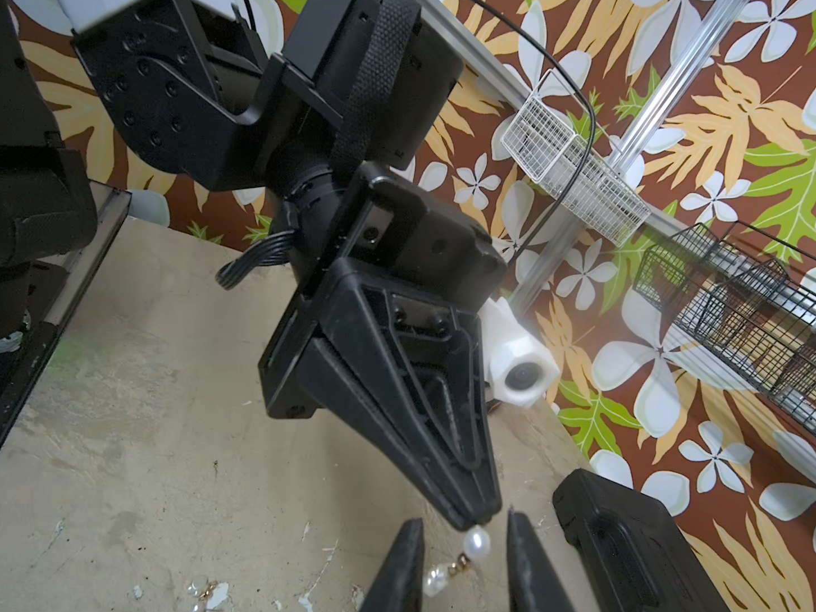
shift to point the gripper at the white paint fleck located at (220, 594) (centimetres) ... left by 16.1, then down by 17.2
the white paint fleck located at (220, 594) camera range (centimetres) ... 24.8
